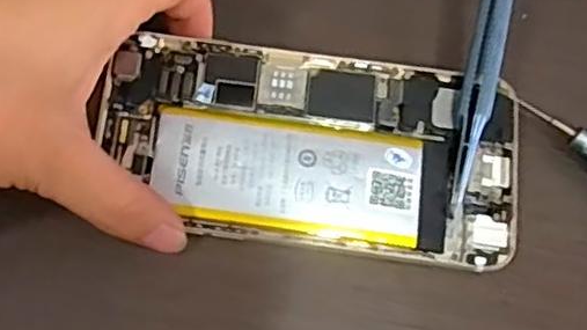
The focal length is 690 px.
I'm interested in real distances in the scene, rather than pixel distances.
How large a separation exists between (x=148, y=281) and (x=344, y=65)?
0.099m

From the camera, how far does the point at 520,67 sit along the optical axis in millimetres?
267

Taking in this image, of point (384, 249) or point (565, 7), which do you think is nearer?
point (384, 249)

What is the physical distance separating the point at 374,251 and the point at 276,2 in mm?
100

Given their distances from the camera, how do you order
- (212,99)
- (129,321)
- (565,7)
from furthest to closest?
(565,7), (212,99), (129,321)

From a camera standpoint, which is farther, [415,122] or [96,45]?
[415,122]

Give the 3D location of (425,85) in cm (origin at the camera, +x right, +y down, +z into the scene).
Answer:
(4.4, -2.7, 24.5)

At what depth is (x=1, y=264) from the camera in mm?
205

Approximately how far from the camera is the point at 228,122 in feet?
0.753

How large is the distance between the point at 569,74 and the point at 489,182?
6.2cm

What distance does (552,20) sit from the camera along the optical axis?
0.280 meters

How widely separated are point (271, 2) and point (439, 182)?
0.294 ft

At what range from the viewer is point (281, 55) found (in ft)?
0.785

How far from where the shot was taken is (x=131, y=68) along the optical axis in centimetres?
23.0

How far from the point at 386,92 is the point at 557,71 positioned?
7.1 centimetres

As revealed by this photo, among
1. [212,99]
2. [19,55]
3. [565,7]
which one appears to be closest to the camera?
[19,55]

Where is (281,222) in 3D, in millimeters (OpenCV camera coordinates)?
(-4, 19, 223)

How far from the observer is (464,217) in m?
0.233

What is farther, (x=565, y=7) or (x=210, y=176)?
(x=565, y=7)

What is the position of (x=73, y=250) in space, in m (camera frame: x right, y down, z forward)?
(-0.070, 0.027, 0.211)

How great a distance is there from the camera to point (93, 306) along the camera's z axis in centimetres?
20.6

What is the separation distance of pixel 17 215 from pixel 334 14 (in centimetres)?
13.7

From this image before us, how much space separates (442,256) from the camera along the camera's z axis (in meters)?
0.228
